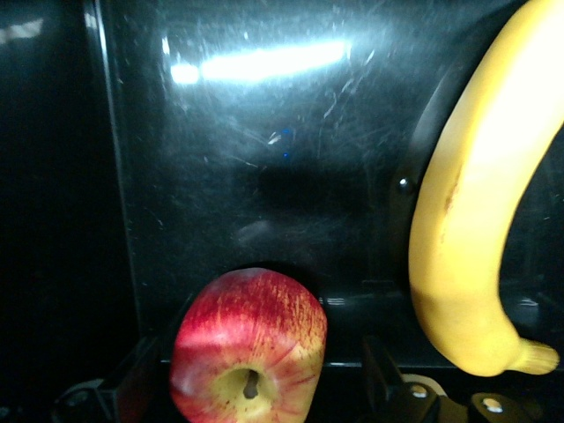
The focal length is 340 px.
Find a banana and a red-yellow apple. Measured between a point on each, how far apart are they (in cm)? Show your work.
Banana: pixel (476, 229), depth: about 14.1 cm
Red-yellow apple: pixel (248, 345), depth: about 13.1 cm
Offset in the image plane: about 10.3 cm
Depth offset = 14.1 - 13.1 = 1.0 cm
Total distance = sqrt(offset in the image plane^2 + depth offset^2) = sqrt(10.3^2 + 1.0^2) = 10.3 cm
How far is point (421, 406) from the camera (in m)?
0.10
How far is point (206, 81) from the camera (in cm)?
16.4
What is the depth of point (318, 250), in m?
0.19
